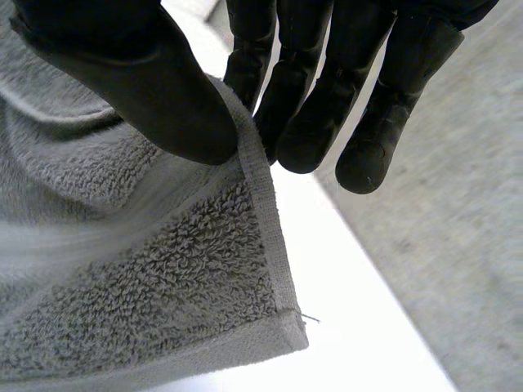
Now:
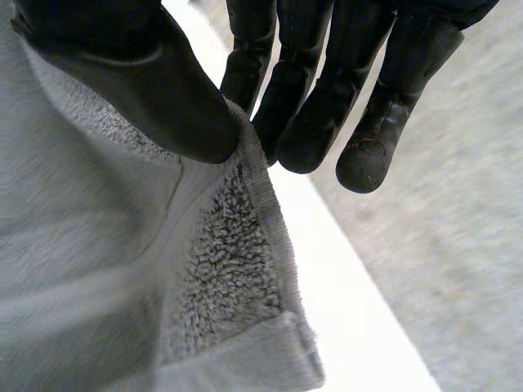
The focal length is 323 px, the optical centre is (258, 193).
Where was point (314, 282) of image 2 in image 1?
[344, 331]
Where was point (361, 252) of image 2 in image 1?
[400, 291]
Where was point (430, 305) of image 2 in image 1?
[493, 361]
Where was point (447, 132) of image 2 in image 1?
[503, 147]
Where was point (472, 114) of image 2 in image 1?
out of view
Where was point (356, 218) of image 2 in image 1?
[393, 250]
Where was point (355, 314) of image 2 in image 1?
[396, 371]
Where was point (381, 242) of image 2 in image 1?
[424, 280]
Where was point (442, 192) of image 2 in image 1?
[501, 220]
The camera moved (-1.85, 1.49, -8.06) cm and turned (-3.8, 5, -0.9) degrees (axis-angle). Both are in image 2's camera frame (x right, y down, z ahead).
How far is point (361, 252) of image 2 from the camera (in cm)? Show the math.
Match in image 1: (400, 291)
Lens distortion: small
Corrected for the turn = (400, 291) rotated by (3.8, -5, 0.9) degrees = (364, 267)
Disparity in y = 267 − 252 = 15 px
Pixels from centre = 267 − 193 = 74 px
Depth = (focal length × move down − pixels from centre × move ahead) ÷ disparity = (323 × 1.49 − 74 × (-8.06)) ÷ 15 = (481.27 − (-596.44)) ÷ 15 = 1077.71 ÷ 15 = 71.8 cm
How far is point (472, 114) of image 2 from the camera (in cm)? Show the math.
Match in image 1: out of view, so can't triangulate
Estimated depth ≈ 57.0 cm
